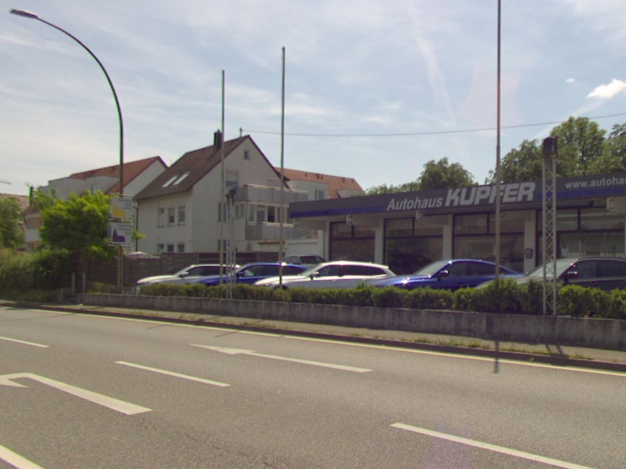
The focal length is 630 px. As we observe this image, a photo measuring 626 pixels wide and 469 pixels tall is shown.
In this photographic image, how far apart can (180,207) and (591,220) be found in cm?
3462

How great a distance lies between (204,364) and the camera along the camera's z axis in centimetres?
1007

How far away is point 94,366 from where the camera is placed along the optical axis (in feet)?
32.6

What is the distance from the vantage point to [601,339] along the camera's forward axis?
9.50 meters

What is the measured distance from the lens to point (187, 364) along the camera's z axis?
9.81m

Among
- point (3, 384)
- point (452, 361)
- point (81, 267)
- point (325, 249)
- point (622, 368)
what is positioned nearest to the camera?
point (622, 368)

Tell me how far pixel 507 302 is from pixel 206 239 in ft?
132

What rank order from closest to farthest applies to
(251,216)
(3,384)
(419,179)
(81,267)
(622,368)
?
(622,368) → (3,384) → (81,267) → (251,216) → (419,179)

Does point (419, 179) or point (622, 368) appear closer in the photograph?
point (622, 368)

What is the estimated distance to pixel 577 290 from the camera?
398 inches

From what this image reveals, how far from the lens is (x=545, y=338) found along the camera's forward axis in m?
10.3

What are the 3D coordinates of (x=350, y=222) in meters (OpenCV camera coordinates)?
(1.74, -0.55, 28.43)

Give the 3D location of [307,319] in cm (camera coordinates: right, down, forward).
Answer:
(-10, 198, 1523)

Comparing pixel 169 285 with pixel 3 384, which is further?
pixel 169 285

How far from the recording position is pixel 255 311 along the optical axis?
16.9 m

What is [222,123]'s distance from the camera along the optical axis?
19965 millimetres

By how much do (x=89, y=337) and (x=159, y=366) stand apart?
502 centimetres

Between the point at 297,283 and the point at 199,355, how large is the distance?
8.18 meters

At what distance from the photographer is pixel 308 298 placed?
15661 mm

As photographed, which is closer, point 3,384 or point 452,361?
point 3,384

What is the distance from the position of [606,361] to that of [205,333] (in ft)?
30.4

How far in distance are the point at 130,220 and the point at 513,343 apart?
1735 cm

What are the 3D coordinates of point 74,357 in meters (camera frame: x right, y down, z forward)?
(-3.92, 2.00, 11.07)
